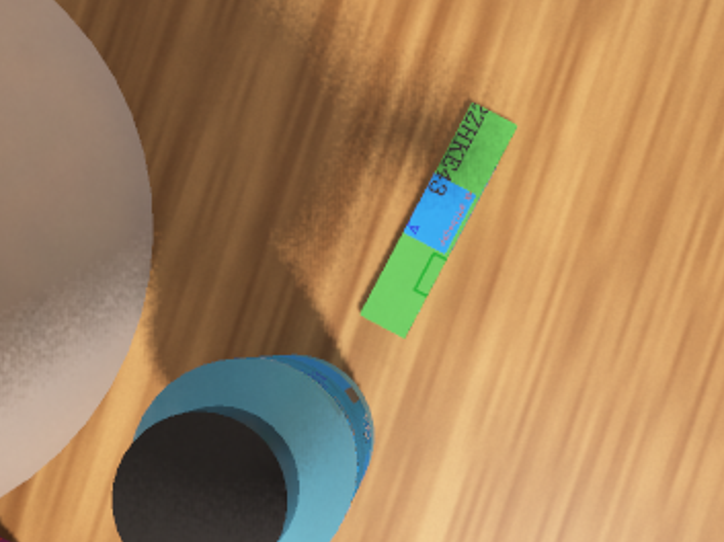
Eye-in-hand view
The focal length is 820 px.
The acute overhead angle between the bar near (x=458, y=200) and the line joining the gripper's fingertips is 61°.
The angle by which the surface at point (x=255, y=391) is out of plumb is 28°.
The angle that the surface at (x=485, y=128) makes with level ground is 0°.
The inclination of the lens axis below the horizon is 83°.
